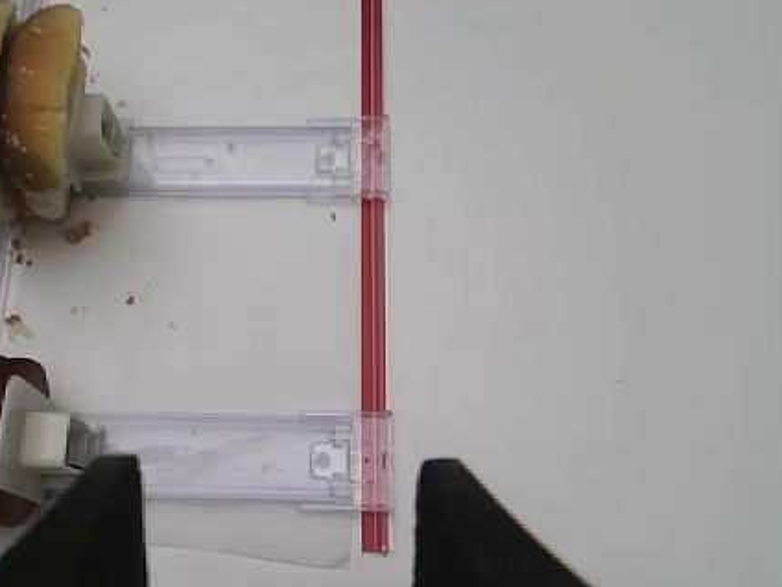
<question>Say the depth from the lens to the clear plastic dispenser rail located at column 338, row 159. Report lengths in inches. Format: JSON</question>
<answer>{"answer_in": 15.8}</answer>
